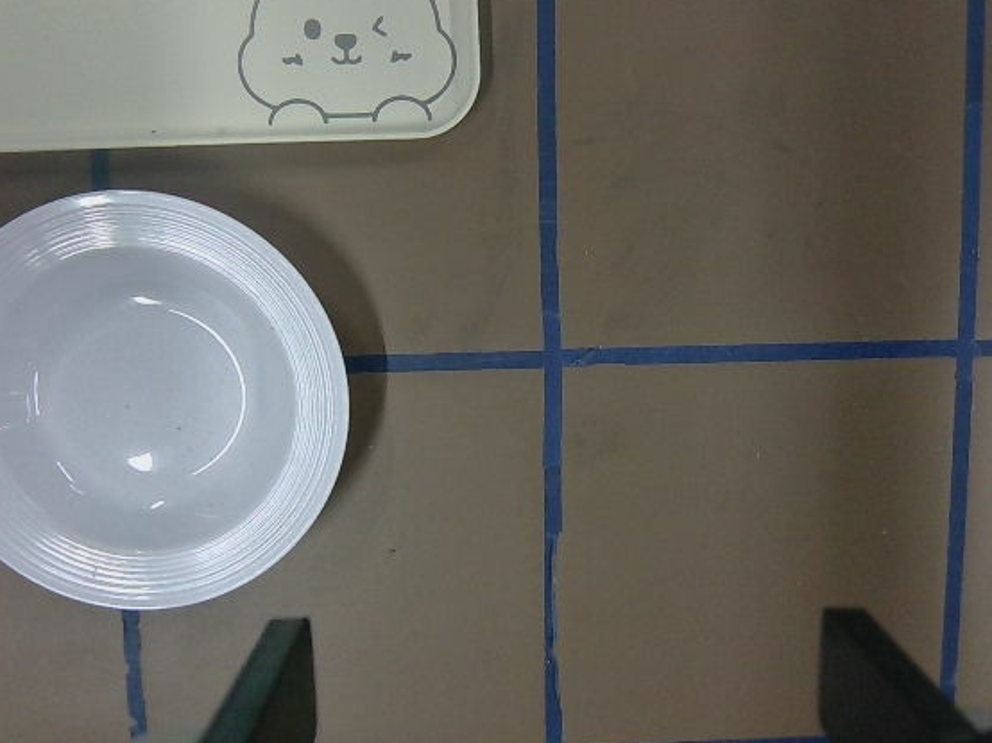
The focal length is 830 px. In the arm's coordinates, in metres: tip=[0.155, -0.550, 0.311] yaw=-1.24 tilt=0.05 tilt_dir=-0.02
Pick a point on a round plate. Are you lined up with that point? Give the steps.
Round plate: at (135, 392)
Going straight down, the gripper lands at: (514, 407)
Error right in the picture: about -0.209 m
Error up in the picture: about 0.014 m
Picture right, in the arm's axes = (cos(yaw), sin(yaw)) = (cos(-1.24), sin(-1.24)) = (0.325, -0.946)
Picture up, in the arm's axes = (-sin(yaw), cos(yaw)) = (0.946, 0.325)
Move = error right * picture right + error up * picture up = -0.209 * (0.325, -0.946) + 0.014 * (0.946, 0.325) = (-0.055, 0.202) m
New position = tip + move = (0.155, -0.550) + (-0.055, 0.202) = (0.100, -0.348) m
Length of the move = sqrt((-0.055)^2 + 0.202^2) = 0.209 m
Lined up (within 0.02 m)? 0.209 >= 0.02, so no
